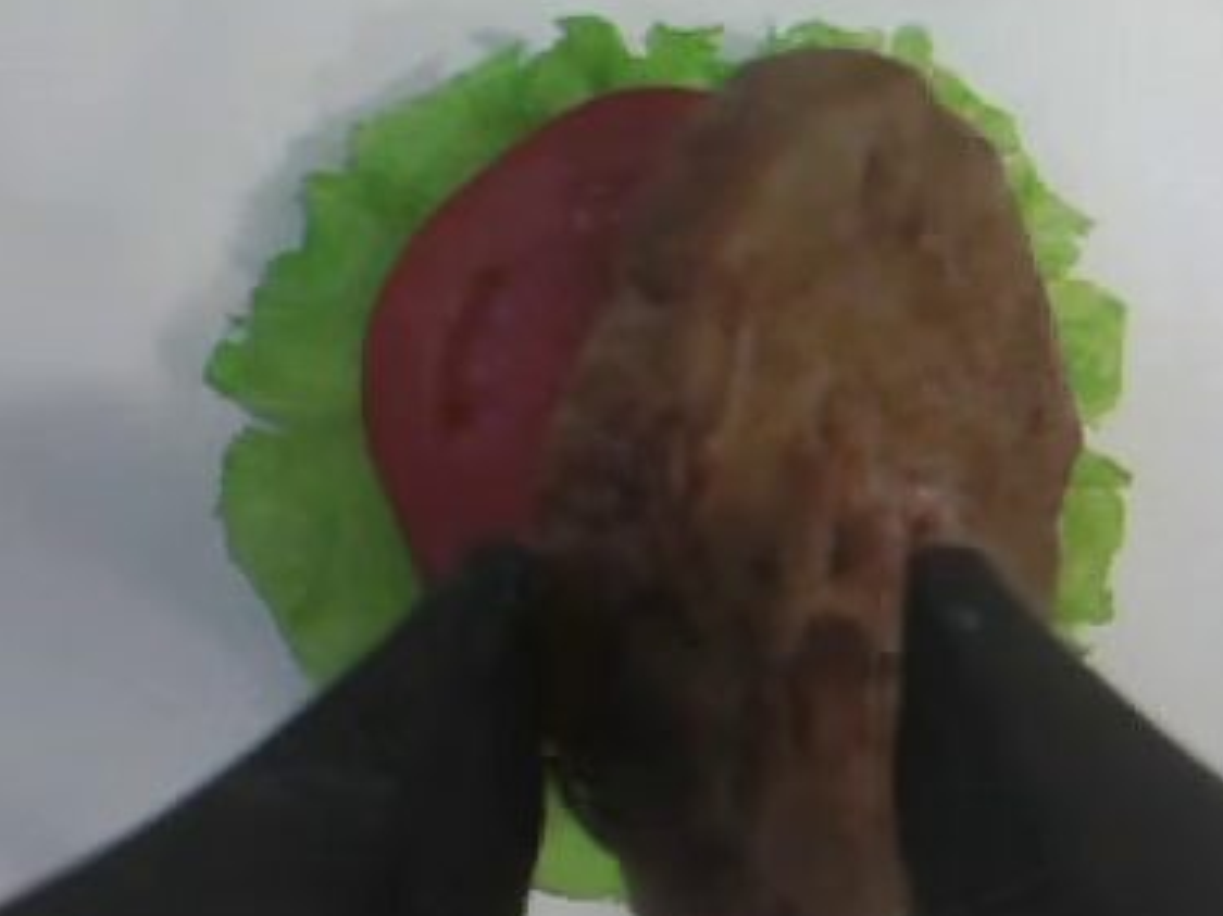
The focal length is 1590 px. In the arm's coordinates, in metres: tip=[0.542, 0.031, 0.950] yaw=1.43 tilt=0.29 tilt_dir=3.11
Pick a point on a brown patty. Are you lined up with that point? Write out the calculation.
Brown patty: pixel (813, 392)
Going straight down, the gripper lands at: (730, 778)
Offset right in the picture ≈ 0.006 m
Offset up in the picture ≈ 0.028 m
Picture right, in the arm's axes = (cos(yaw), sin(yaw)) = (cos(1.43), sin(1.43)) = (0.140, 0.990)
Picture up, in the arm's axes = (-sin(yaw), cos(yaw)) = (-0.990, 0.140)
Move = offset right * picture right + offset up * picture up = 0.006 * (0.140, 0.990) + 0.028 * (-0.990, 0.140) = (-0.027, 0.010) m
Target = tip + move = (0.542, 0.031) + (-0.027, 0.010) = (0.515, 0.041) m
Length of the move = sqrt((-0.027)^2 + 0.010^2) = 0.029 m
Lined up (within 0.02 m)? 0.029 >= 0.02, so no
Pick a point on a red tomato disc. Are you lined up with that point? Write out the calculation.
Red tomato disc: pixel (481, 317)
Going straight down, the gripper lands at: (730, 778)
Offset right in the picture ≈ -0.033 m
Offset up in the picture ≈ 0.028 m
Picture right, in the arm's axes = (cos(yaw), sin(yaw)) = (cos(1.43), sin(1.43)) = (0.140, 0.990)
Picture up, in the arm's axes = (-sin(yaw), cos(yaw)) = (-0.990, 0.140)
Move = offset right * picture right + offset up * picture up = -0.033 * (0.140, 0.990) + 0.028 * (-0.990, 0.140) = (-0.032, -0.029) m
Target = tip + move = (0.542, 0.031) + (-0.032, -0.029) = (0.510, 0.002) m
Length of the move = sqrt((-0.032)^2 + (-0.029)^2) = 0.043 m
Lined up (within 0.02 m)? 0.043 >= 0.02, so no
